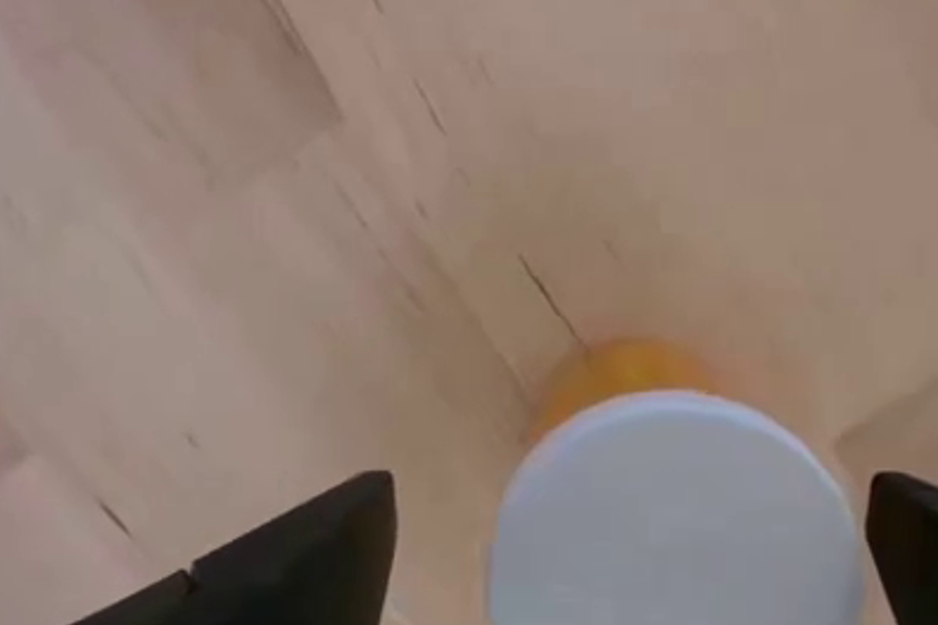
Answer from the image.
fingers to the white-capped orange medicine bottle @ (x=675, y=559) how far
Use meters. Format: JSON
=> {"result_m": 0.022}
